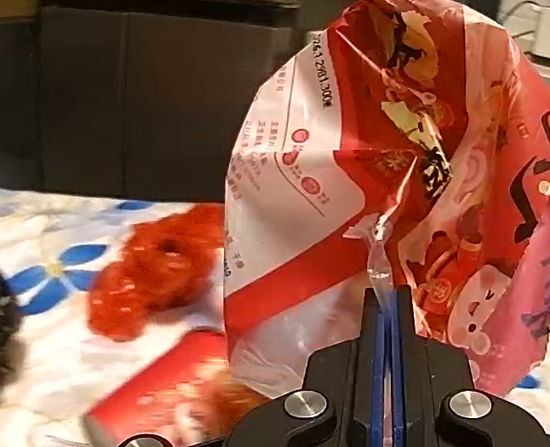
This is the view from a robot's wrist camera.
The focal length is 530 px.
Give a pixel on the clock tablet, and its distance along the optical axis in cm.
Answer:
I can't find the clock tablet in this picture.
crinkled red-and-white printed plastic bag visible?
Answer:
Yes.
